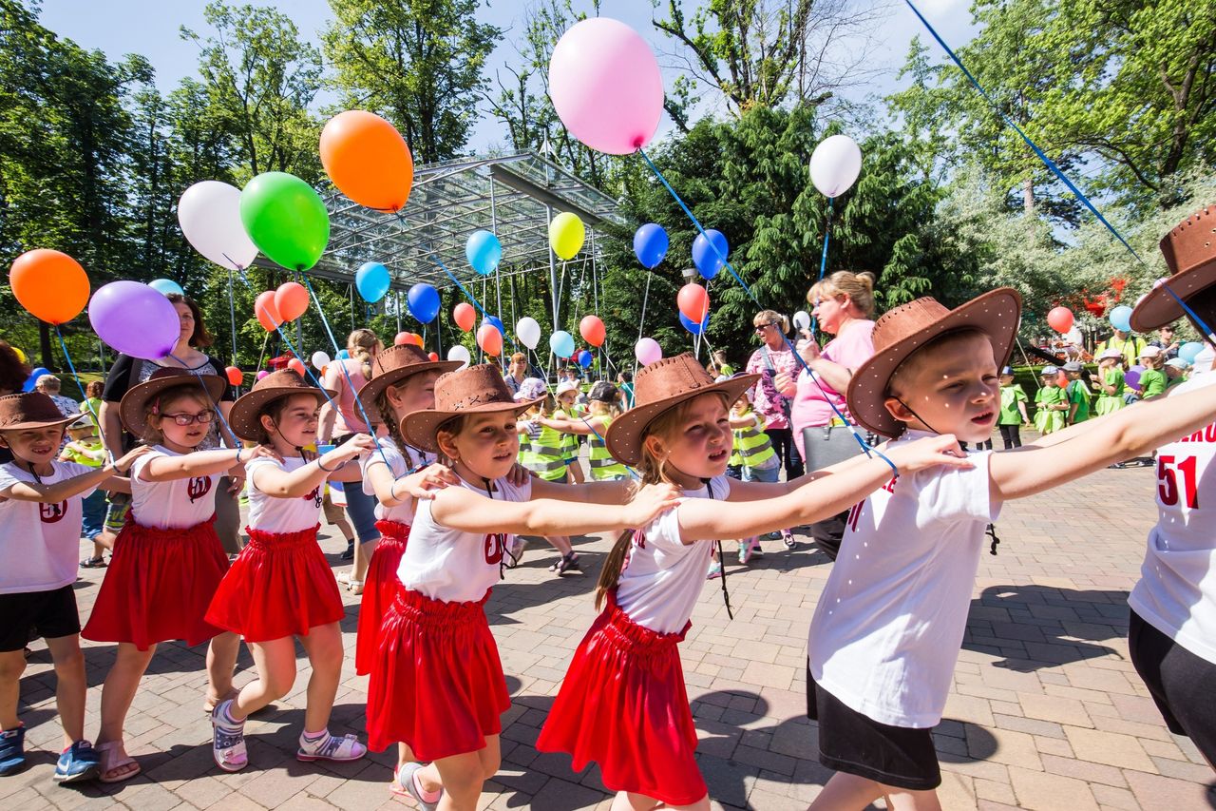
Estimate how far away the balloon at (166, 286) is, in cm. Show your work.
Endpoints: (149, 285), (183, 288)
Real size ≈ 28.9 cm
Size in the image = √((183 - 149)² + (288 - 285)²) = 34 px
Focal length ≈ 590 px
Depth = focal length · real size / size in the image = 590 · 28.9 / 34 = 501.5 cm
